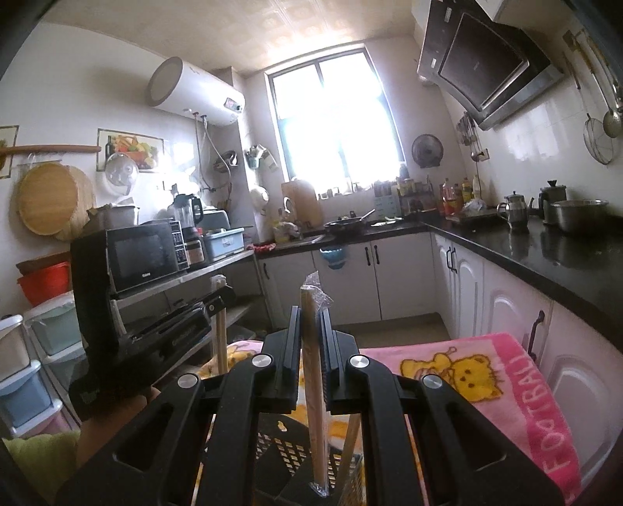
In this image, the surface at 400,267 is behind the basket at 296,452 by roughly 1.3m.
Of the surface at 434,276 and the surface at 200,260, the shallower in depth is the surface at 200,260.
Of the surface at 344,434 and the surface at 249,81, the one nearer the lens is the surface at 344,434.
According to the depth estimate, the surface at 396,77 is 1.7m from the camera.
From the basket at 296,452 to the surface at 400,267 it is 1.5m.
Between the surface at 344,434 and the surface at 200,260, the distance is 1.2m.
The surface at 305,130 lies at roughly 2.2m from the camera.
